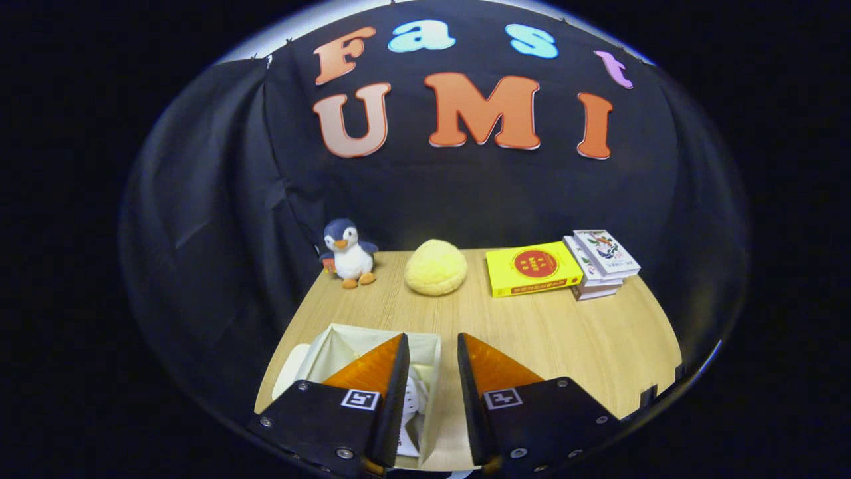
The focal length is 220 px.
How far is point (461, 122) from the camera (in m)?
0.540
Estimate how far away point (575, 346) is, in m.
0.360
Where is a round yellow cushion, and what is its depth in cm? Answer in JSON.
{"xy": [435, 268], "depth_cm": 51.0}
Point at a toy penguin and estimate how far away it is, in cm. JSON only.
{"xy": [353, 251], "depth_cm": 56.9}
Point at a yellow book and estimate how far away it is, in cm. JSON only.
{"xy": [536, 268], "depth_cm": 52.9}
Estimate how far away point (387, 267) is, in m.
0.653
